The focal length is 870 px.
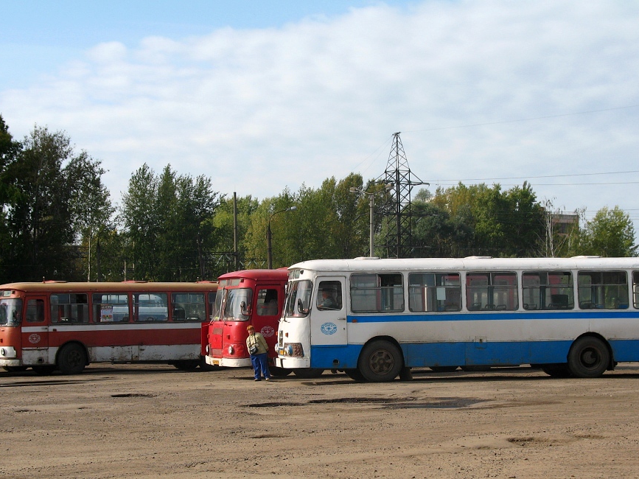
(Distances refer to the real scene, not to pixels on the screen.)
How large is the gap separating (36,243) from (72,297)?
36026 mm

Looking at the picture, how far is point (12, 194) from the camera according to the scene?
58.7 meters

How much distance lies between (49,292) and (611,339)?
1609 centimetres

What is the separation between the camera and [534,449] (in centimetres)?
1047

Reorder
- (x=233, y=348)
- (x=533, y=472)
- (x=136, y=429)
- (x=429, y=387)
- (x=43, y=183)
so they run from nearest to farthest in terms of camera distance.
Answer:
(x=533, y=472) → (x=136, y=429) → (x=429, y=387) → (x=233, y=348) → (x=43, y=183)

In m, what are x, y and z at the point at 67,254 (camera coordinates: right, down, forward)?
(-18.02, 1.08, 62.80)

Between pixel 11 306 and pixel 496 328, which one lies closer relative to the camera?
pixel 496 328

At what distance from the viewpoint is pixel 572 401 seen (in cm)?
1567

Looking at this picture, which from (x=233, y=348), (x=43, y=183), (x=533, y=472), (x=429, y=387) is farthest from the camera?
(x=43, y=183)

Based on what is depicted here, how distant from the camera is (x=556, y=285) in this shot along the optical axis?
69.6 feet

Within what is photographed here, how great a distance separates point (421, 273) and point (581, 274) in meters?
4.01

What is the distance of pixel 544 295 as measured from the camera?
21.1m

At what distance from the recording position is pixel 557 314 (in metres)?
21.0

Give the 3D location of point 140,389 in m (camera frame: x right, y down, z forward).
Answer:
(-4.07, 3.41, 19.92)

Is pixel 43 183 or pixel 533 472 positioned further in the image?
pixel 43 183

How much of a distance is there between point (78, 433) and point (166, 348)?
589 inches

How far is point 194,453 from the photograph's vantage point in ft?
34.4

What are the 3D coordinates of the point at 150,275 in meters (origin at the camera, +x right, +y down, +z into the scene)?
(-14.79, 3.20, 76.91)

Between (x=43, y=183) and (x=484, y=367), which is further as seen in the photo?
(x=43, y=183)

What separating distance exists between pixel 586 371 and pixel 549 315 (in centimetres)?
162

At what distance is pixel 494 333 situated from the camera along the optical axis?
67.9 ft

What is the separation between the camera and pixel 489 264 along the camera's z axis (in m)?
21.1

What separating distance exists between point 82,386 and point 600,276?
12.9 meters
